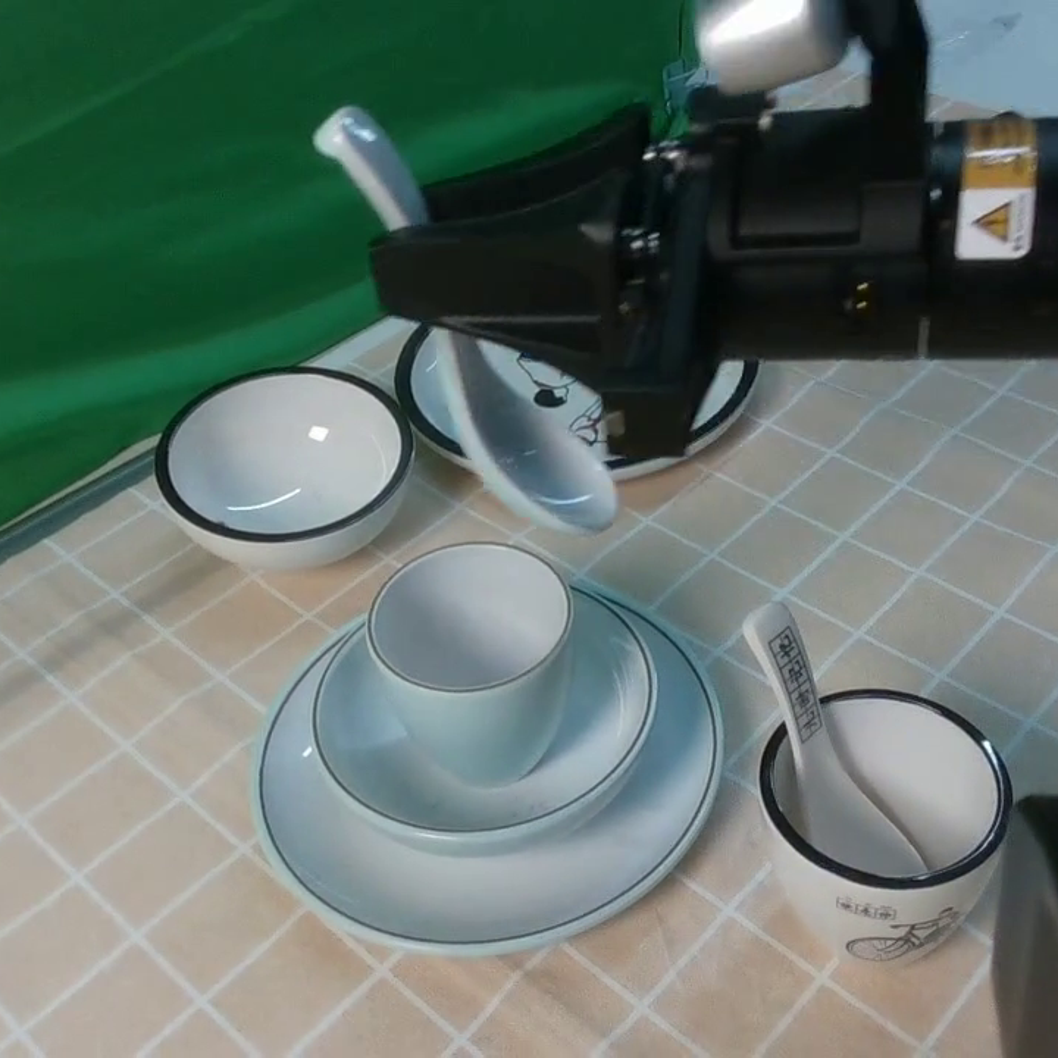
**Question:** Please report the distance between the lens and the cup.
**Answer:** Roughly 0.487 meters.

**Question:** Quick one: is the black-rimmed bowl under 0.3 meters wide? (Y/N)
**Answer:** Y.

